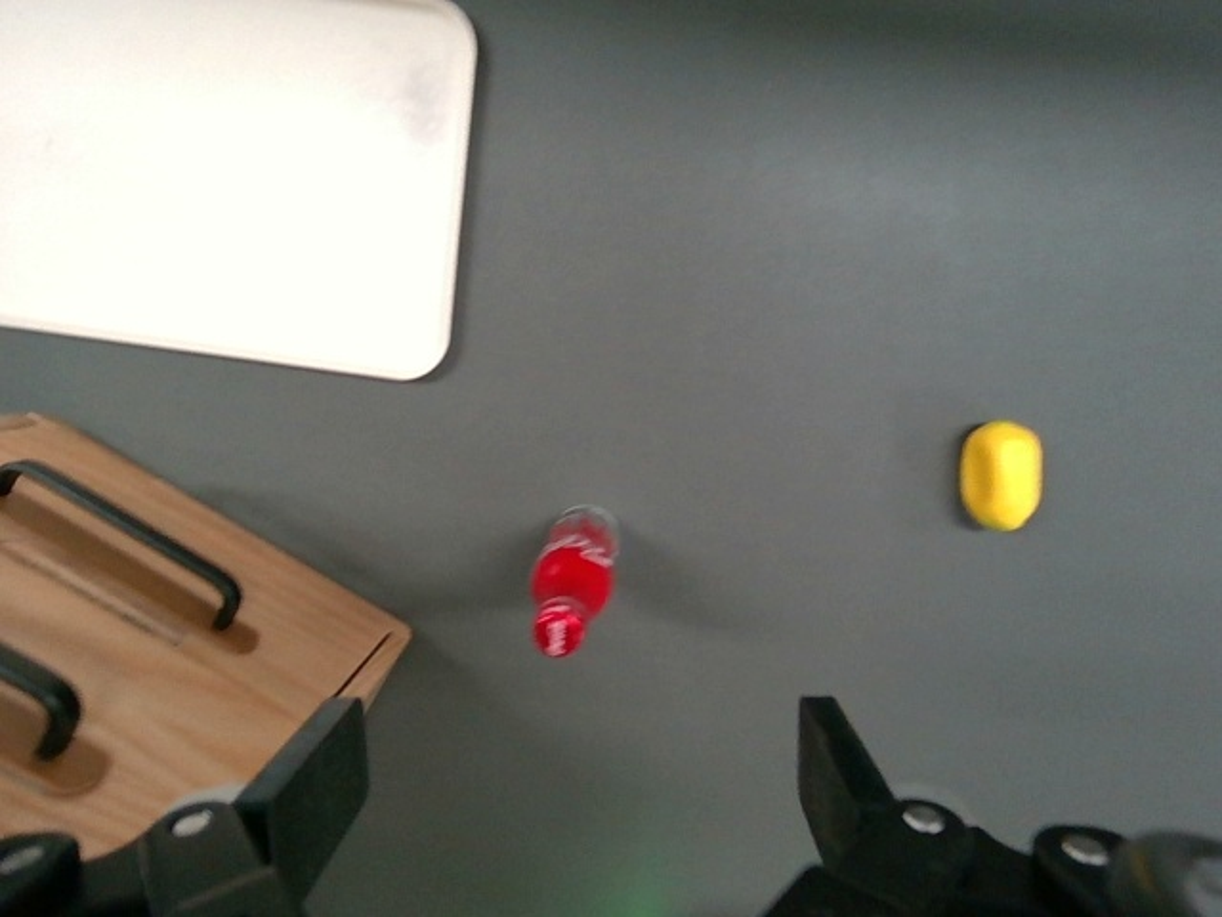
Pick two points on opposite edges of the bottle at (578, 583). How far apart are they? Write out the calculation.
Physical span: about 5.5 cm
Opposite edges: (531, 578), (614, 587)
Apparent span = sqrt((614 - 531)^2 + (587 - 578)^2) = 83 px
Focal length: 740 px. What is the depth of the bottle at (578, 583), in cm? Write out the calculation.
Distance from the camera = focal length * physical span / apparent span = 740 * 5.5 / 83 = 49.0 cm
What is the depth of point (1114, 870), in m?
0.085
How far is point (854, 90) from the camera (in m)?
0.521
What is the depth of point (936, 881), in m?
0.082
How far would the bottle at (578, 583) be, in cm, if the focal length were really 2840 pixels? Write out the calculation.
Distance from the camera = focal length * physical span / apparent span = 2840 * 5.5 / 83 = 188.2 cm
